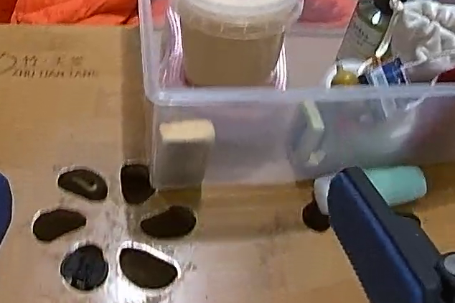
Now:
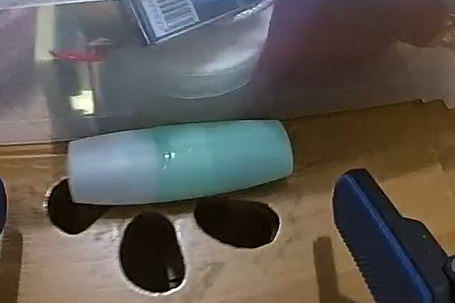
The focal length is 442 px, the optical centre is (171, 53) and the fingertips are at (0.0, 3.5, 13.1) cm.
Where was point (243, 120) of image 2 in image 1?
[399, 166]
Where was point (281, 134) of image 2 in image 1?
[421, 174]
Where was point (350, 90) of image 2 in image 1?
[445, 150]
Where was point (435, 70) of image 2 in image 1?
out of view
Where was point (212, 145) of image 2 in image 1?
[392, 179]
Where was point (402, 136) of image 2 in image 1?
out of view
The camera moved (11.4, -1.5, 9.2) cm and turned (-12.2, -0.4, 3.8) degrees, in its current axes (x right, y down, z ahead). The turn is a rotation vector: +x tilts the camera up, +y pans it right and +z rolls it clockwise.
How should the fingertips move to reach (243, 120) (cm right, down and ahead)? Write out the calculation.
Match in image 1: (399, 166)
Lens distortion: too large to triangulate
Depth ~ 14.4 cm
Right of the camera = (x - centre x) * depth / focal length = (243 - 171) * 14.4 / 442 = 2.3 cm
Down from the camera = (y - centre y) * depth / focal length = (120 - 53) * 14.4 / 442 = 2.2 cm
From the fingertips = (right, down, depth) - fingertips = (2.3, 2.2, 14.4) - (0.0, 3.5, 13.1) = (2.3, -1.3, 1.3) cm
Would closing now pinch that exact spot? no
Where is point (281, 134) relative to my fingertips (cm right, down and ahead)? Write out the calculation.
Match in image 1: (421, 174)
Lens distortion: too large to triangulate
Depth ~ 13.9 cm
Right of the camera ~ 3.6 cm
Down from the camera ~ 2.6 cm
From the fingertips = (right, down, depth) - fingertips = (3.6, 2.6, 13.9) - (0.0, 3.5, 13.1) = (3.6, -0.9, 0.8) cm
Would closing now pinch that exact spot? maybe
